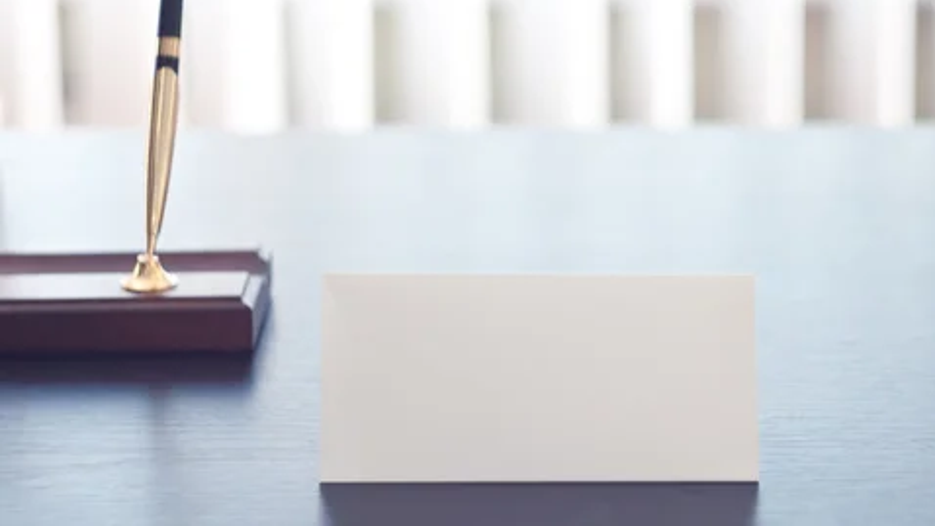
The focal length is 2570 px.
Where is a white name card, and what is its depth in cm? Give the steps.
Pixel: (536, 380)
Edge pixels: (321, 380), (756, 380)
Apparent size = 756 - 321 = 435 px
Physical size ≈ 14.5 cm
Distance = focal length · physical size / apparent size = 2570 · 14.5 / 435 = 85.7 cm
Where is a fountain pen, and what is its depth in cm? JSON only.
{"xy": [165, 83], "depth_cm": 98.0}
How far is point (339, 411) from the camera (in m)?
0.85
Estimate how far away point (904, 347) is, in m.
1.01
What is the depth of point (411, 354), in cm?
86.0
